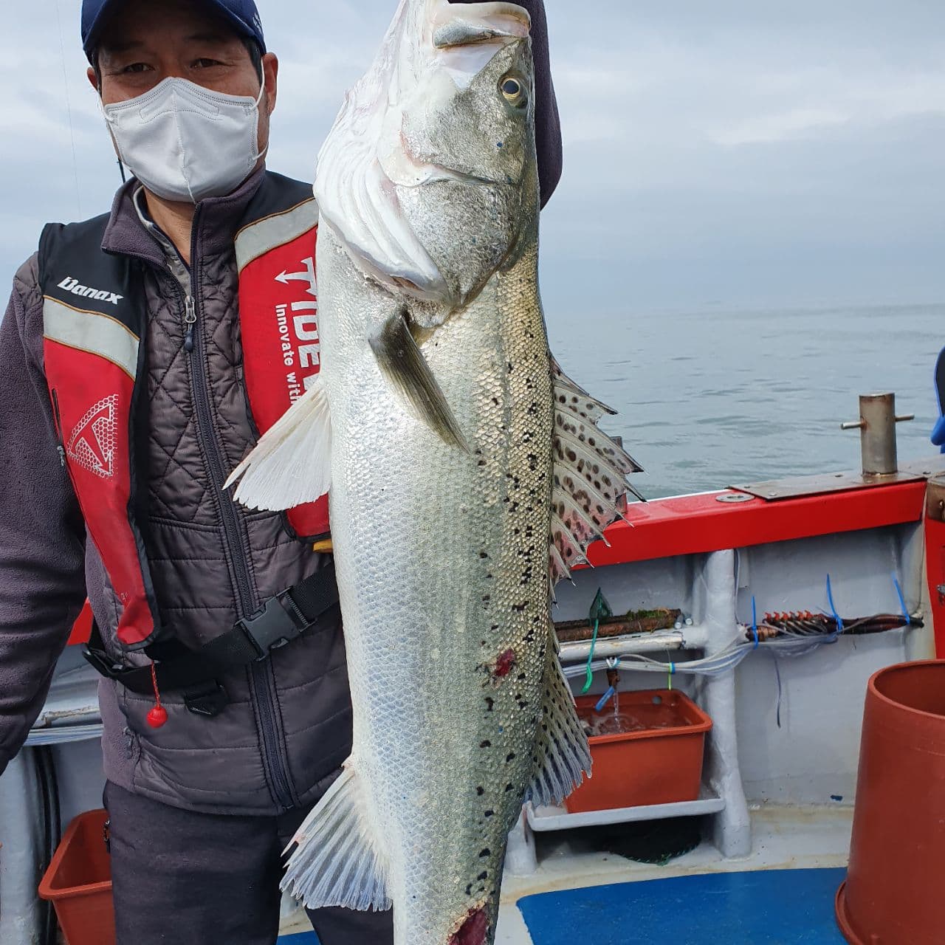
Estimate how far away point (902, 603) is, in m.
3.87
